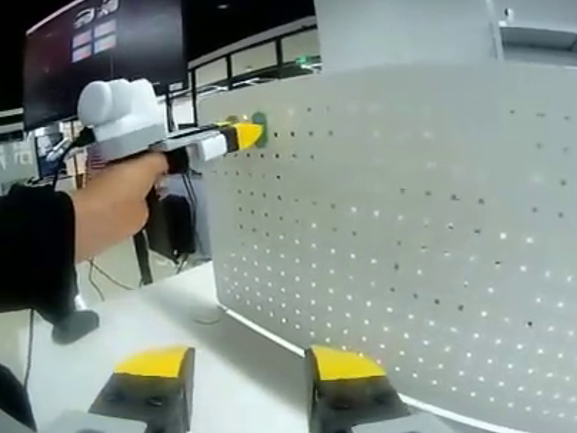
How far back from the lens is pixel (407, 89)? A rough figure will do.
Approx. 24 cm.

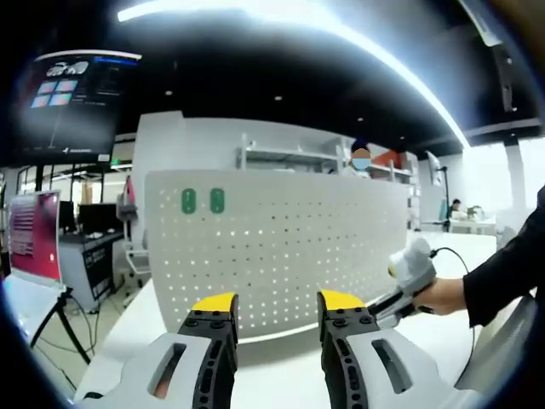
How far back from the lens is the white perforated metal mounting plate at (281, 247)? A rough figure will do.
Approx. 35 cm.

